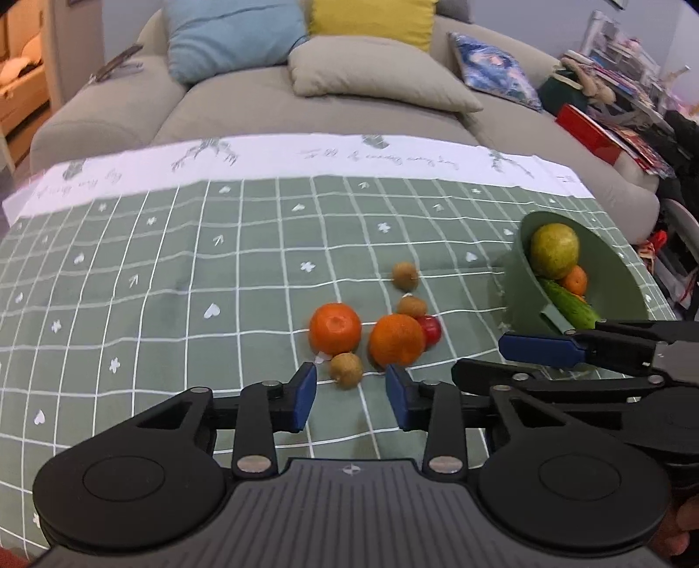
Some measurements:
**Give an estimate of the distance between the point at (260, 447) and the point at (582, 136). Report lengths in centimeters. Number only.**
127.5

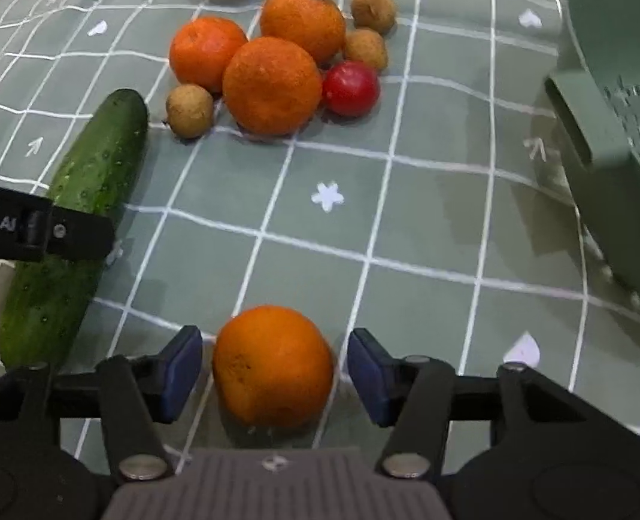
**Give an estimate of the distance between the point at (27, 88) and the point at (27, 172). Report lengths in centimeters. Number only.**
7.9

